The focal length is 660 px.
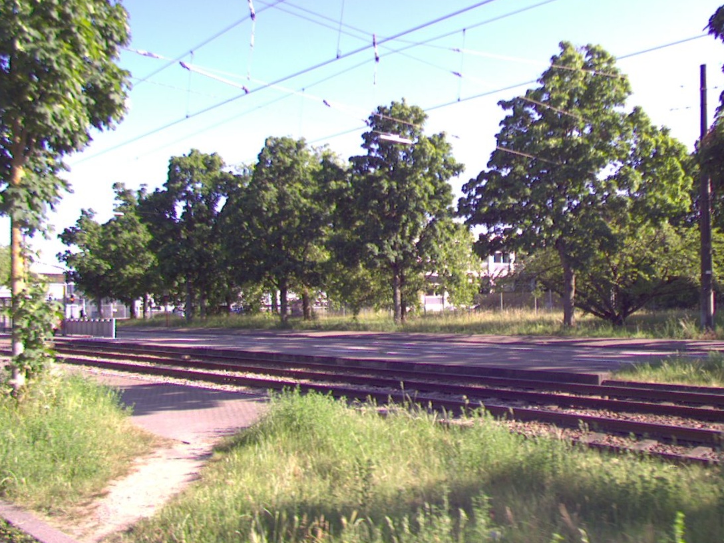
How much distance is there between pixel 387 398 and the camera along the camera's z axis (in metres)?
11.6

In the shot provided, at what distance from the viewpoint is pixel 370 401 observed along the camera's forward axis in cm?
1196

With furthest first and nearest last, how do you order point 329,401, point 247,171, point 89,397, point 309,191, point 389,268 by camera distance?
1. point 247,171
2. point 309,191
3. point 389,268
4. point 329,401
5. point 89,397

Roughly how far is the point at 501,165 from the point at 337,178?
11569 millimetres

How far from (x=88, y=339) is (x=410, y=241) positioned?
1769 centimetres

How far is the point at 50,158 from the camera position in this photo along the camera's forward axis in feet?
30.2

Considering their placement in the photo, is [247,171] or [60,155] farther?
[247,171]

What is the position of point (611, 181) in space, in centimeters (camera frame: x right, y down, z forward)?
(1167, -414, 3006)

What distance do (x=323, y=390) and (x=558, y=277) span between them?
26.1 m

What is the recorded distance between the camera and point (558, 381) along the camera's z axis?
1310 centimetres

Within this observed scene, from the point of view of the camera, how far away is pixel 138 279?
65944mm

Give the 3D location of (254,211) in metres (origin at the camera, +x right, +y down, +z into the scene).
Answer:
(-7.04, -3.87, 46.10)

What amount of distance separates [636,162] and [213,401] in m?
25.1

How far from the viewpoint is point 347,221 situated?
40596mm

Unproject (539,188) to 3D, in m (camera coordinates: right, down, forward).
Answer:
(8.42, -3.84, 30.82)

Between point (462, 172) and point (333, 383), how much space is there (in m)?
26.3

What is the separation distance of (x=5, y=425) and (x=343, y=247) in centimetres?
3307

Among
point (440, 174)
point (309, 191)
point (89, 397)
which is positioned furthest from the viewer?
point (309, 191)

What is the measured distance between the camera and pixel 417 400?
36.4 feet

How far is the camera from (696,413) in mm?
9042

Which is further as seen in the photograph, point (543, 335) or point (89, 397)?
point (543, 335)

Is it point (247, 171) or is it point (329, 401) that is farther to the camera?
point (247, 171)

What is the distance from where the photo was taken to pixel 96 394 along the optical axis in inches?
361
